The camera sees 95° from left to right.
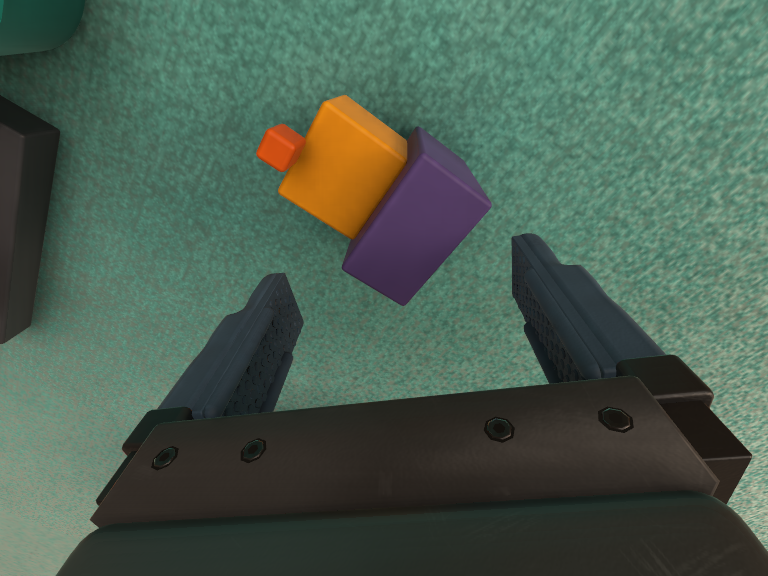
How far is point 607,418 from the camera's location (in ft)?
0.181

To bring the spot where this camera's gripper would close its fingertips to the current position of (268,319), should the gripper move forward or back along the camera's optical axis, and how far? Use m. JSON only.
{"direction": "back", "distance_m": 0.028}

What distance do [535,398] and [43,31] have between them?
0.824ft

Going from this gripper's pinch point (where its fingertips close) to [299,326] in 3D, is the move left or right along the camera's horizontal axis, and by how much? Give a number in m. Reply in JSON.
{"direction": "left", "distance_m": 0.045}

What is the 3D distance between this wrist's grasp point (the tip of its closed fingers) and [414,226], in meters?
0.026

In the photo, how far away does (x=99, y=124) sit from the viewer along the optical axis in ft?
0.671

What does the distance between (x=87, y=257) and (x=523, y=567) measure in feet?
1.038

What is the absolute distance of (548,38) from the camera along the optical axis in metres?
0.172

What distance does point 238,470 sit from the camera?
6.0 cm

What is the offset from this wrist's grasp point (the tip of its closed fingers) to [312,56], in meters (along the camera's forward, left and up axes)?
(0.028, 0.043, 0.117)

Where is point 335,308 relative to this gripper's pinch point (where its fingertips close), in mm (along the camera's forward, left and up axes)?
(110, 43, -18)

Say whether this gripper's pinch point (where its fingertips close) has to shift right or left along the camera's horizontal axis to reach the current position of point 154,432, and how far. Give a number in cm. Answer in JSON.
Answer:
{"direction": "left", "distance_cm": 5.3}

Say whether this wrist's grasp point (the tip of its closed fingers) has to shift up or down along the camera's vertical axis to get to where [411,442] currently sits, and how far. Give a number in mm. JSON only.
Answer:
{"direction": "down", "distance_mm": 28}

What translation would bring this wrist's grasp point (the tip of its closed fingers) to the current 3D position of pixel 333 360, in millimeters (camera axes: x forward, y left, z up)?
(137, 48, -62)

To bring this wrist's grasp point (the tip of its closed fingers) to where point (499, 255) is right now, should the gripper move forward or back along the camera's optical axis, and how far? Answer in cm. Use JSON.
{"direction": "forward", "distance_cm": 8.0}

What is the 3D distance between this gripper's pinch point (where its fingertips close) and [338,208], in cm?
4.2

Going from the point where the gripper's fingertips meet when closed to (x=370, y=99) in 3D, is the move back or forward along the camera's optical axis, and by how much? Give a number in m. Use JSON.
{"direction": "forward", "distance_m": 0.037}

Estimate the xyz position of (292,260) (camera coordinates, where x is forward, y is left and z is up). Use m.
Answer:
(0.244, 0.063, 0.019)

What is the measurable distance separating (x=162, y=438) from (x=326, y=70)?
0.184 meters

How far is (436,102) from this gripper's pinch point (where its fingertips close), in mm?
106
